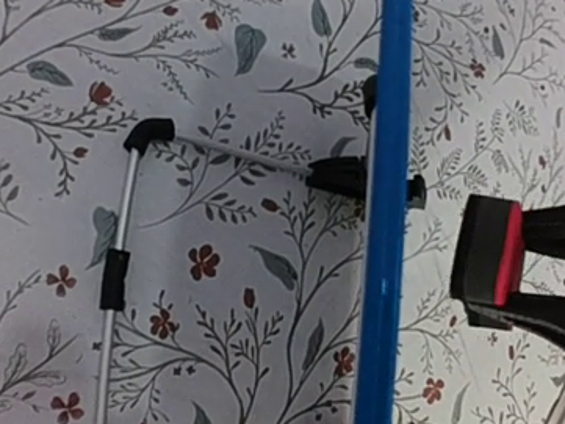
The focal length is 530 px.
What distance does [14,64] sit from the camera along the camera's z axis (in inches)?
8.57

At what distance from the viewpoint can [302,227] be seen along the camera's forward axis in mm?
284

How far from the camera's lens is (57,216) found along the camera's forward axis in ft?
0.720

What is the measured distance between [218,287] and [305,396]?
0.074m

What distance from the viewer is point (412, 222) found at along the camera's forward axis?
327 mm

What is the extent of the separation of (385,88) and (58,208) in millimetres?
176

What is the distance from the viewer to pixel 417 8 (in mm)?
371

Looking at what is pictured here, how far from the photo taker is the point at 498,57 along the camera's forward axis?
0.418m

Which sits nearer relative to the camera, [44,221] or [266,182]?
[44,221]

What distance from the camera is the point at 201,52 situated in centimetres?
26.9

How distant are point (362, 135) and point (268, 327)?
13.0 centimetres

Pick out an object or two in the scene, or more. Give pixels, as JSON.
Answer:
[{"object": "bent wire stand", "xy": [115, 283]}]

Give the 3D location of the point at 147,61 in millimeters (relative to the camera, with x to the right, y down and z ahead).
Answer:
(-68, -74, 253)

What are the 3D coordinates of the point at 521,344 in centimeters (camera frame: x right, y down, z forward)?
(17.8, 10.2, 36.5)

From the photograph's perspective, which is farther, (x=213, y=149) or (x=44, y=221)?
(x=213, y=149)

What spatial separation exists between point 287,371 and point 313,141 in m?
0.127

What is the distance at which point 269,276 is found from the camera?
26.9cm

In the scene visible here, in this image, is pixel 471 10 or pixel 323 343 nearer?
pixel 323 343
